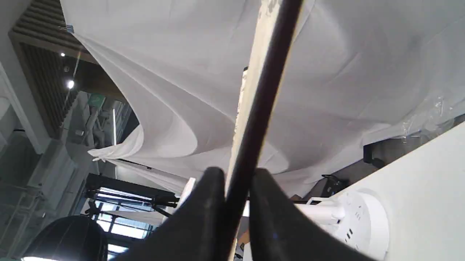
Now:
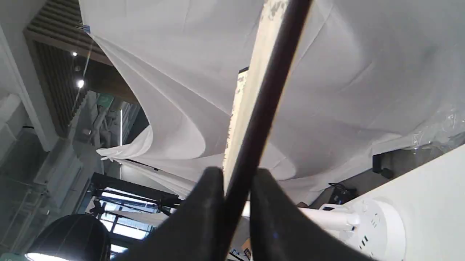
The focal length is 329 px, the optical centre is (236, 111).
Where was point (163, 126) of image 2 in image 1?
[154, 124]
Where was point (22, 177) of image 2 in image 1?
[16, 181]
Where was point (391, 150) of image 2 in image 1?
[381, 140]
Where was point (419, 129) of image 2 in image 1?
[408, 118]
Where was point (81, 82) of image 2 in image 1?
[71, 82]
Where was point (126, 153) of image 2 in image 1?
[118, 153]
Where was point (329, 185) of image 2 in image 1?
[322, 176]
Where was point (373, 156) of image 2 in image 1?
[364, 147]
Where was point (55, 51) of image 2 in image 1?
[42, 52]
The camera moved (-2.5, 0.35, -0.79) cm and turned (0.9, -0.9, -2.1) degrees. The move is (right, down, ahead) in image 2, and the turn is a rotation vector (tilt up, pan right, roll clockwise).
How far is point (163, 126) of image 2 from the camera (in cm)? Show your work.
In image 1: (154, 124)
Lens distortion: small
Without the rotation = (154, 124) rotated by (-0.9, 0.9, 2.1) degrees = (159, 126)
Disparity in x = 159 − 163 = -4 px, too small to triangulate
Estimated depth ≈ 207.7 cm
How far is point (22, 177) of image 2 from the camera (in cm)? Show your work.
In image 1: (16, 181)
Lens distortion: small
Without the rotation = (16, 181) rotated by (-0.9, 0.9, 2.1) degrees = (20, 178)
Disparity in x = 20 − 22 = -2 px, too small to triangulate
Estimated depth ≈ 457.2 cm
